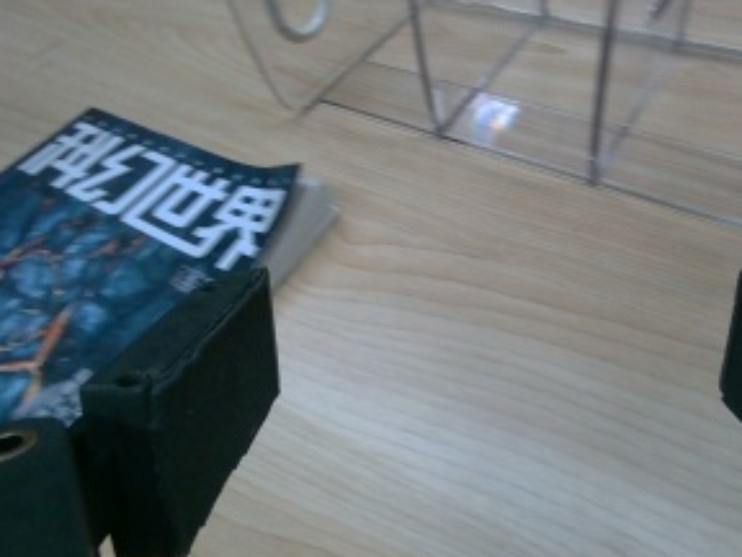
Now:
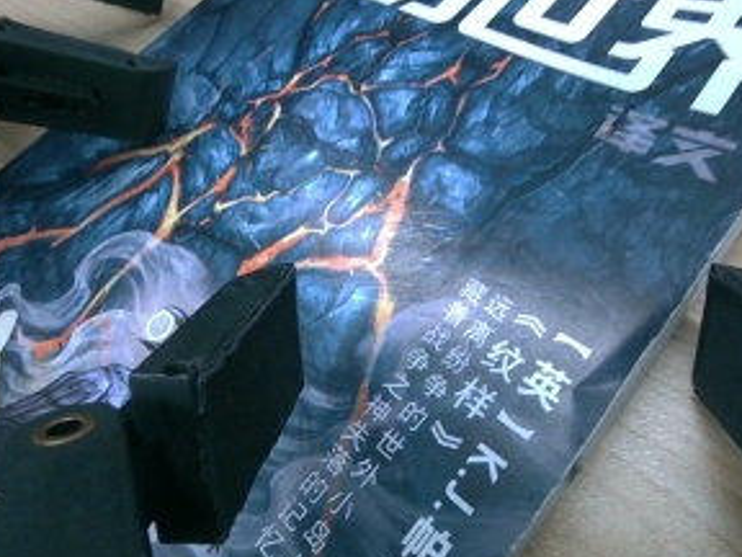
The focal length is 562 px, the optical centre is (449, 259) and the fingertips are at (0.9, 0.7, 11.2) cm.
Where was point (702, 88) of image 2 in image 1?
[224, 255]
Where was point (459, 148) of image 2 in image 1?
[100, 294]
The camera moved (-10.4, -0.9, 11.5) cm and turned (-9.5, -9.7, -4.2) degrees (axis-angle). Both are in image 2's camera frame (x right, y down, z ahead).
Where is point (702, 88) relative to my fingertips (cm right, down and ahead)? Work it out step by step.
Match in image 1: (224, 255)
Lens distortion: small
Without the rotation = (224, 255) rotated by (9.5, 9.7, 4.2) degrees = (330, 151)
Shift in x = 330 - 702 = -372 px
Pixels from centre = 330 - 449 = -119 px
Depth = (focal length · move right - pixels from centre · move ahead) / shift = (562 · (-10.4) - (-119) · 11.5) / (-372) = (-5844.8 - (-1368.5)) / (-372) = -4476.3 / (-372) = 12.0 cm
Right of the camera = (x - centre x) · depth / focal length = (702 - 449) · 12.0 / 562 = 5.4 cm
Down from the camera = (y - centre y) · depth / focal length = (88 - 259) · 12.0 / 562 = -3.7 cm
From the fingertips = (right, down, depth) - fingertips = (5.4, -3.7, 12.0) - (0.9, 0.7, 11.2) = (4.5, -4.4, 0.8) cm
Is that point where the fingertips would close? no
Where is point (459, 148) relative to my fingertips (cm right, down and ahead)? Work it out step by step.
Match in image 1: (100, 294)
Lens distortion: small
Without the rotation = (100, 294) rotated by (9.5, 9.7, 4.2) degrees = (220, 181)
Shift in x = 220 - 459 = -239 px
Pixels from centre = 220 - 449 = -229 px
Depth = (focal length · move right - pixels from centre · move ahead) / shift = (562 · (-10.4) - (-229) · 11.5) / (-239) = (-5844.8 - (-2633.5)) / (-239) = -3211.3 / (-239) = 13.4 cm
Right of the camera = (x - centre x) · depth / focal length = (459 - 449) · 13.4 / 562 = 0.2 cm
Down from the camera = (y - centre y) · depth / focal length = (148 - 259) · 13.4 / 562 = -2.6 cm
From the fingertips = (right, down, depth) - fingertips = (0.2, -2.6, 13.4) - (0.9, 0.7, 11.2) = (-0.7, -3.3, 2.2) cm
Is that point where the fingertips would close? no
